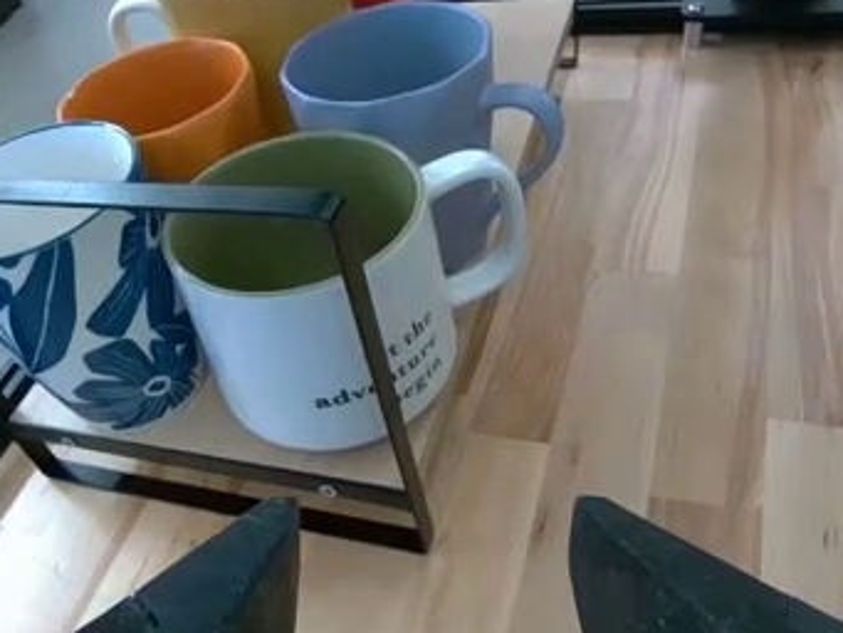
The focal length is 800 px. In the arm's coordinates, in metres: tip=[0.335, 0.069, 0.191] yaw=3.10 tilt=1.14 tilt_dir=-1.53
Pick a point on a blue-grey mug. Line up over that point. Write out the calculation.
Blue-grey mug: at (386, 75)
Spot straight below the gripper: below the image
Offset right in the image ≈ -0.016 m
Offset up in the image ≈ 0.296 m
Image right, in the arm's axes = (cos(yaw), sin(yaw)) = (cos(3.10), sin(3.10)) = (-0.999, 0.042)
Image up, in the arm's axes = (-sin(yaw), cos(yaw)) = (-0.042, -0.999)
Move = offset right · image right + offset up · image up = -0.016 · (-0.999, 0.042) + 0.296 · (-0.042, -0.999) = (0.004, -0.296) m
New position = tip + move = (0.335, 0.069) + (0.004, -0.296) = (0.339, -0.227) m
Length of the move = √(0.004² + (-0.296)²) = 0.296 m
Lined up already (within 0.02 m)? 0.296 ≥ 0.02, so no
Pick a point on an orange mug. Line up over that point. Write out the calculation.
Orange mug: at (174, 90)
Spot straight below the gripper: below the image
Offset right in the image ≈ -0.117 m
Offset up in the image ≈ 0.303 m
Image right, in the arm's axes = (cos(yaw), sin(yaw)) = (cos(3.10), sin(3.10)) = (-0.999, 0.042)
Image up, in the arm's axes = (-sin(yaw), cos(yaw)) = (-0.042, -0.999)
Move = offset right · image right + offset up · image up = -0.117 · (-0.999, 0.042) + 0.303 · (-0.042, -0.999) = (0.104, -0.308) m
New position = tip + move = (0.335, 0.069) + (0.104, -0.308) = (0.439, -0.239) m
Length of the move = √(0.104² + (-0.308)²) = 0.325 m
Lined up already (within 0.02 m)? 0.325 ≥ 0.02, so no
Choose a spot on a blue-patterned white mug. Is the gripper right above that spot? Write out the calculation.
Blue-patterned white mug: at (58, 273)
Spot straight below the gripper: below the image
Offset right in the image ≈ -0.130 m
Offset up in the image ≈ 0.159 m
Image right, in the arm's axes = (cos(yaw), sin(yaw)) = (cos(3.10), sin(3.10)) = (-0.999, 0.042)
Image up, in the arm's axes = (-sin(yaw), cos(yaw)) = (-0.042, -0.999)
Move = offset right · image right + offset up · image up = -0.130 · (-0.999, 0.042) + 0.159 · (-0.042, -0.999) = (0.123, -0.164) m
New position = tip + move = (0.335, 0.069) + (0.123, -0.164) = (0.458, -0.095) m
Length of the move = √(0.123² + (-0.164)²) = 0.205 m
Lined up (within 0.02 m)? 0.205 ≥ 0.02, so no
